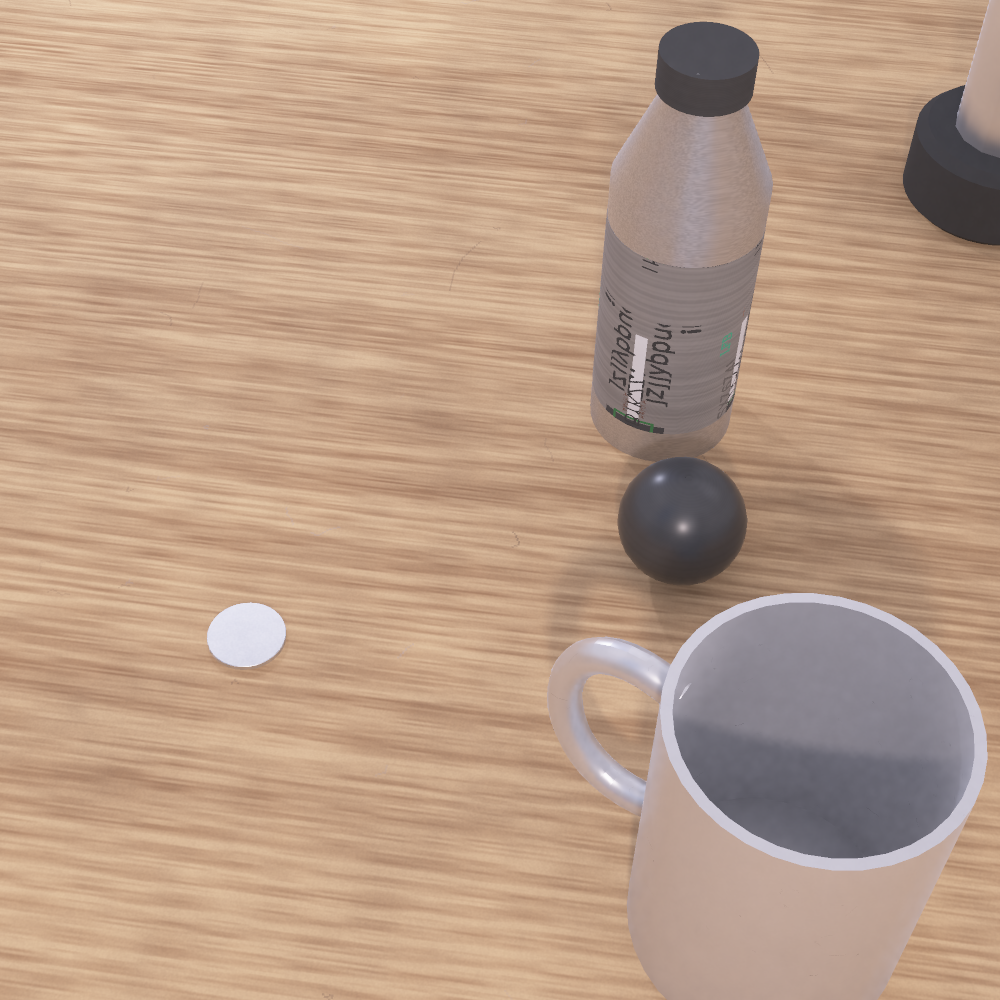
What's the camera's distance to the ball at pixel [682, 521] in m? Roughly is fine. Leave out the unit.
0.51

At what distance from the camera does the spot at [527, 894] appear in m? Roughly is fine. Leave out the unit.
0.47

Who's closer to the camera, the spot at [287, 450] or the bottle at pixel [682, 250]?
bottle at pixel [682, 250]

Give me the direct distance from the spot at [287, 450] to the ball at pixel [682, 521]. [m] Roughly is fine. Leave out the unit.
0.15

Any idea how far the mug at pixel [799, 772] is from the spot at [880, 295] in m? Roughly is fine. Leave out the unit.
0.24

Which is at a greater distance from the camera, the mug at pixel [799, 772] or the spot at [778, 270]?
spot at [778, 270]

